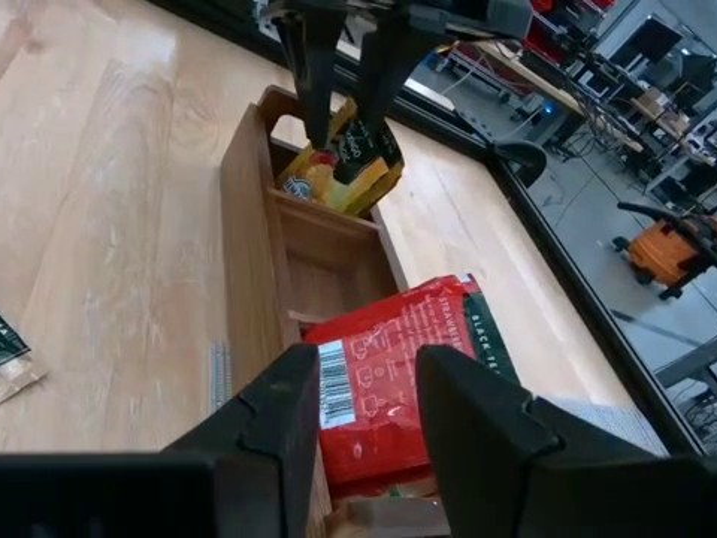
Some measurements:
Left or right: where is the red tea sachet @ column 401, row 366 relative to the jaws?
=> Right.
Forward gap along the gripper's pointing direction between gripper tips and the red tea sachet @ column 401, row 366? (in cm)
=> 4 centimetres.
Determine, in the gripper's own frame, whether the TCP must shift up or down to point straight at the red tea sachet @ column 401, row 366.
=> Down.
